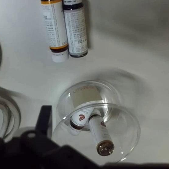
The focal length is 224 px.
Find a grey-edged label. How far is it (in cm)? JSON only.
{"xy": [75, 28], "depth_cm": 26.4}
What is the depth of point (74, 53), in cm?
28.2
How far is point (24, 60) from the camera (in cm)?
29.9
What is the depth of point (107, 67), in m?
0.32
